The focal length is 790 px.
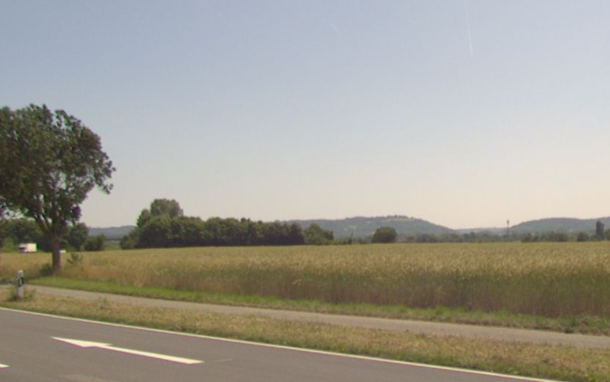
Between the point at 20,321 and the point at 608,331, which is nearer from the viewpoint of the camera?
the point at 608,331

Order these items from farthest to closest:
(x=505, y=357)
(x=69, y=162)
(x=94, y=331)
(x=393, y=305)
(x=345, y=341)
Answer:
(x=69, y=162) > (x=393, y=305) > (x=94, y=331) > (x=345, y=341) > (x=505, y=357)

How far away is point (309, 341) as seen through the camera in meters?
13.1

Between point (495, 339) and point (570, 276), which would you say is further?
point (570, 276)

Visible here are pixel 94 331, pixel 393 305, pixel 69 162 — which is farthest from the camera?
pixel 69 162

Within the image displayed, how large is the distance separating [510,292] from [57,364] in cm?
1114

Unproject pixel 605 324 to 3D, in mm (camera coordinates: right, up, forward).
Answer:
(5903, -2529, 14827)

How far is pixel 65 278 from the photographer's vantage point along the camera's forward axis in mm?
44143

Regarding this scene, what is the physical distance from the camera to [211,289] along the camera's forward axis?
2973cm

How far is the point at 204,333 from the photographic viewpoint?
1540 cm

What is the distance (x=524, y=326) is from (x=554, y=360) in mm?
5936

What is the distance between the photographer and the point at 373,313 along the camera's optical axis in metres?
19.8

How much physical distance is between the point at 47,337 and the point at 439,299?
9631mm

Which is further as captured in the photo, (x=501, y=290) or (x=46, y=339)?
(x=501, y=290)

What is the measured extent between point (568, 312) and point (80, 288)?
24576 mm

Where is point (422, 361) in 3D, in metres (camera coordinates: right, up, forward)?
(1.67, -2.35, 10.96)

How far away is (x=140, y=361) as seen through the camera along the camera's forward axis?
11.4m

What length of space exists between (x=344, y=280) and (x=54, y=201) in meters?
26.9

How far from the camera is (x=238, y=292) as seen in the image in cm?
2814

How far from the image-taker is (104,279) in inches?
1560

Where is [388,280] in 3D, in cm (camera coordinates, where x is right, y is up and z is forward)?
(241, -250, 2247)

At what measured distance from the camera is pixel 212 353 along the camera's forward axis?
1230cm

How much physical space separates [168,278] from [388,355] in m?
22.9
